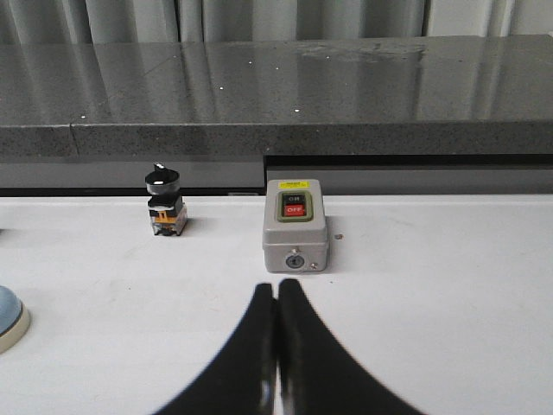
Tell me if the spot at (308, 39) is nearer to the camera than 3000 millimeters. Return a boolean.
True

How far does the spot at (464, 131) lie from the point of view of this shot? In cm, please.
47.2 centimeters

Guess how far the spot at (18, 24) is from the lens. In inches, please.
42.1 inches

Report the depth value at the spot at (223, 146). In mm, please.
496 millimeters

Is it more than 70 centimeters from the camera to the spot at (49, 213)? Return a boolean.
False

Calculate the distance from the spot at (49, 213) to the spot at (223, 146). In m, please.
0.223 meters

